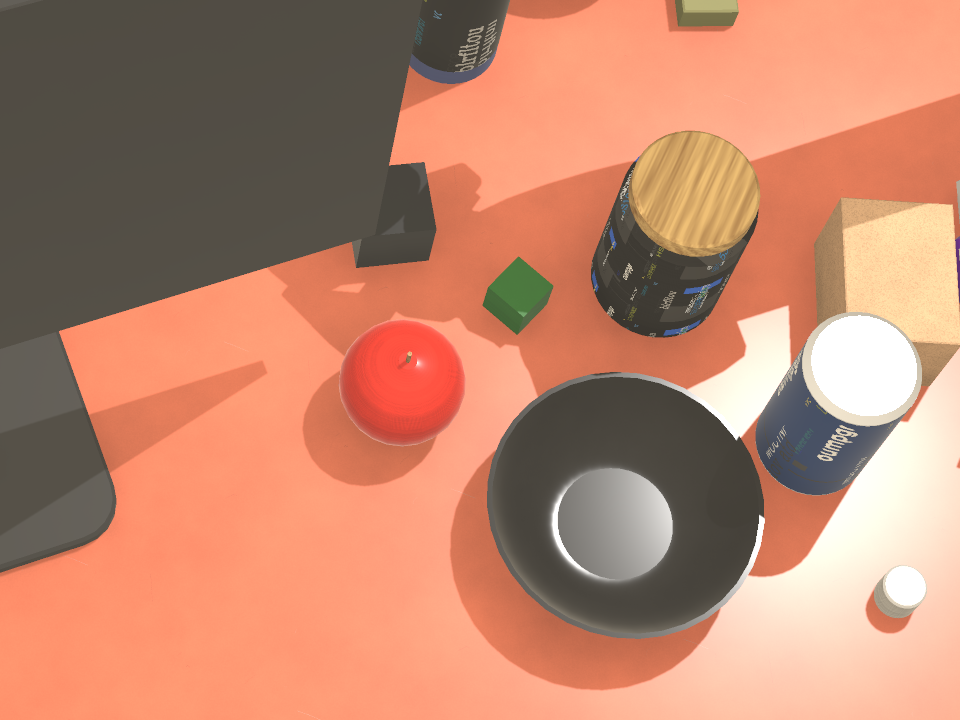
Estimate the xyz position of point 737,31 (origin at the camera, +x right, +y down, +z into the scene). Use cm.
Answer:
(15.9, -20.3, 158.1)

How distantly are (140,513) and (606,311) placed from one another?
29.4 centimetres

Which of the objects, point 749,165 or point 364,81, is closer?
point 364,81

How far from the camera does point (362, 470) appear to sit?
1443 millimetres

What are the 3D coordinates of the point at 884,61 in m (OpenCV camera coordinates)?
(0.251, -0.185, 1.586)

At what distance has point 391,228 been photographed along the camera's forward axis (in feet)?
4.77

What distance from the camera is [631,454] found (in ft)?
4.79

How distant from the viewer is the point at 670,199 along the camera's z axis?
1.39 meters

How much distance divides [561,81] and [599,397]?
21.8cm

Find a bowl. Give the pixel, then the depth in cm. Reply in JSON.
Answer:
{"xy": [625, 505], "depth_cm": 145.0}

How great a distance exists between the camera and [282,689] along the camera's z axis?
1390 millimetres

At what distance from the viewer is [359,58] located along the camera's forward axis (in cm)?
117.5

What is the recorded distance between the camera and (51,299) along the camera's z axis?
129.2 cm

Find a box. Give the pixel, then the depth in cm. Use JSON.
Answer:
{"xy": [893, 272], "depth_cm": 145.7}

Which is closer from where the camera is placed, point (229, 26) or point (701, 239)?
point (229, 26)

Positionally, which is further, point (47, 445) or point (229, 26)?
point (47, 445)

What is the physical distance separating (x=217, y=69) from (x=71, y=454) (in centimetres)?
35.3

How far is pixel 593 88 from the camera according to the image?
1.55 meters

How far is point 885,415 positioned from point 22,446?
0.47 meters
